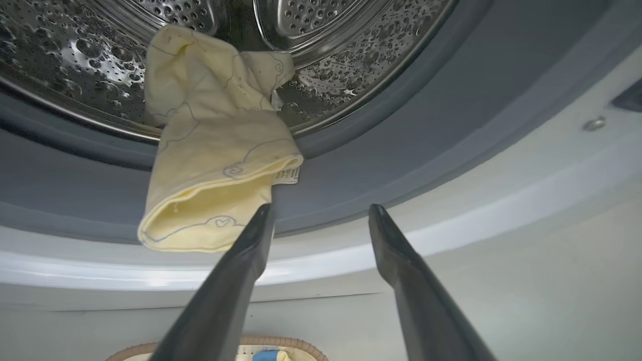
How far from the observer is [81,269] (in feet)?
0.664

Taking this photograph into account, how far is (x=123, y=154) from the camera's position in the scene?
0.597ft

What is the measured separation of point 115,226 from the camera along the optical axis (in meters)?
0.155

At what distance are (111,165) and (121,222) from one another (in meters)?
0.049

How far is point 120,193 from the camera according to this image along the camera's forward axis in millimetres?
162

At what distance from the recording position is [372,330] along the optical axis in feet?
1.560

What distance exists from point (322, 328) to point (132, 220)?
15.67 inches

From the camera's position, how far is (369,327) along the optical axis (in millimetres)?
477

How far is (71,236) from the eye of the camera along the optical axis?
15.6 cm

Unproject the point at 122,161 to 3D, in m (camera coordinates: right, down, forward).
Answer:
(-0.150, -0.025, 0.180)

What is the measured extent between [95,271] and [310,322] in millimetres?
352

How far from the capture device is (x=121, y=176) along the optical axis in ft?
0.556

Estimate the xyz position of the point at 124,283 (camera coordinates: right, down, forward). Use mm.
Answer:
(-178, 81, 216)
